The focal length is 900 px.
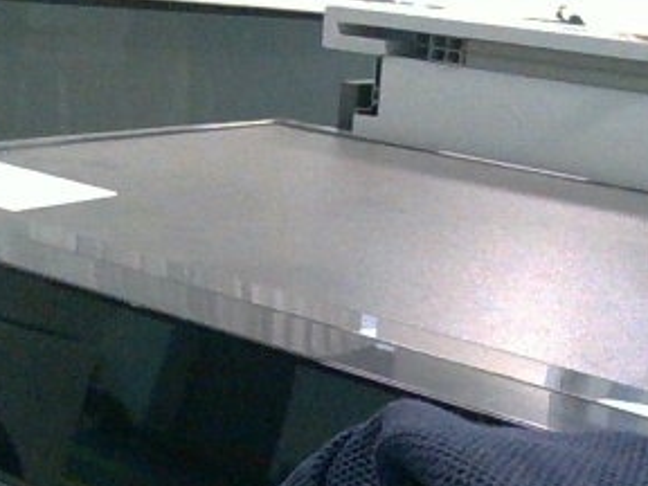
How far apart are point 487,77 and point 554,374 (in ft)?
1.947

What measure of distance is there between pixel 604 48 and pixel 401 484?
780mm

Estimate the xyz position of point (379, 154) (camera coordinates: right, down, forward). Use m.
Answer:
(0.052, -0.079, 0.833)

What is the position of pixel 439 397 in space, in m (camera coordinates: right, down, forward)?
(0.038, 0.051, 0.291)

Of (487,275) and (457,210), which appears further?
(457,210)

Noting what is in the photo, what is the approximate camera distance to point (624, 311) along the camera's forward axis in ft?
1.356

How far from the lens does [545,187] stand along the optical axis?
29.09 inches

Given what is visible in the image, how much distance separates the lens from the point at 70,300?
38.4cm

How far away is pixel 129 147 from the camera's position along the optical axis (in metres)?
0.750

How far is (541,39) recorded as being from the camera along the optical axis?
2.709 ft

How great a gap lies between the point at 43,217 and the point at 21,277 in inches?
4.11

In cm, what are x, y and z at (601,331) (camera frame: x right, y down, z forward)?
(12.3, 3.9, 38.5)

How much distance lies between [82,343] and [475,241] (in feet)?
0.800

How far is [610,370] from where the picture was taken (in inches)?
13.29

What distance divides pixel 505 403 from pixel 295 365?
0.254 feet

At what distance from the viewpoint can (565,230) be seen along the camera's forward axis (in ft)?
1.932

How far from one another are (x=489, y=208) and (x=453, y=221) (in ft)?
0.216

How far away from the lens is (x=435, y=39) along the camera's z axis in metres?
0.909

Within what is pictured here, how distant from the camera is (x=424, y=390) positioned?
0.297m
